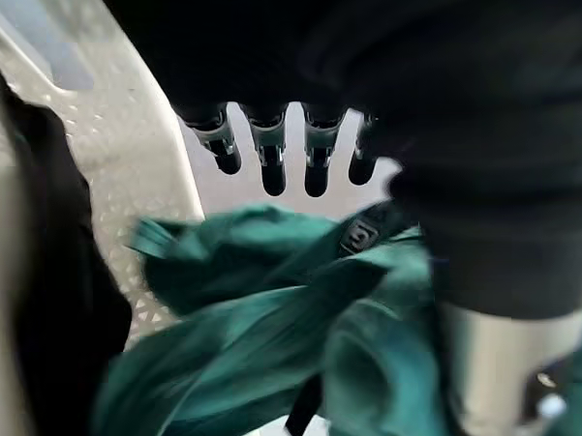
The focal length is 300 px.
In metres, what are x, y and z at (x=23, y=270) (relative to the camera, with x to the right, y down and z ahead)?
(-0.102, 0.020, 0.119)

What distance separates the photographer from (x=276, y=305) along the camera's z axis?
0.12 metres

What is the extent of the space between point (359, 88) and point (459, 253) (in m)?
0.04

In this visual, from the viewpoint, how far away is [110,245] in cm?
20.9

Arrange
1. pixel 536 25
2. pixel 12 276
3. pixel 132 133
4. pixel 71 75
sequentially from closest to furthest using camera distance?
pixel 536 25, pixel 12 276, pixel 71 75, pixel 132 133

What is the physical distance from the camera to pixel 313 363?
10.6 centimetres

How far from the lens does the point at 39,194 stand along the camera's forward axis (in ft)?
0.42

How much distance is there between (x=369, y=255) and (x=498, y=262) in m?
0.06

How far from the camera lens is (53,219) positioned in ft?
0.58

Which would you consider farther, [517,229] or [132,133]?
[132,133]

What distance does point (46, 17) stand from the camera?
13.9cm

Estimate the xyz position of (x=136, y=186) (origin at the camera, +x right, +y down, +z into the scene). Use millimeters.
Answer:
(-107, -22, 216)

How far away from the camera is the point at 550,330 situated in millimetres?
61

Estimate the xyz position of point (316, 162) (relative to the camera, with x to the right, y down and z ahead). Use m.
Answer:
(0.014, -0.031, 0.172)

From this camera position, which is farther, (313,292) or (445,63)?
(313,292)

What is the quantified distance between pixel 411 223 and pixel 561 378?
8.0cm

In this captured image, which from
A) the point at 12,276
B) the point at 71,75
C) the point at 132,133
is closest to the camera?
the point at 12,276

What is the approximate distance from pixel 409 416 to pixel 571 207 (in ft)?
0.20

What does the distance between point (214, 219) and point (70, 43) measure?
11.3 cm

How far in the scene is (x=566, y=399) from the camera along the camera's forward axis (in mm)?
80

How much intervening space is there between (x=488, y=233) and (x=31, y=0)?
19.1 centimetres

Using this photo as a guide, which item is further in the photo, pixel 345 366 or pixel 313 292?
pixel 313 292

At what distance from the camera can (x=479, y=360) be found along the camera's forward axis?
0.07 meters
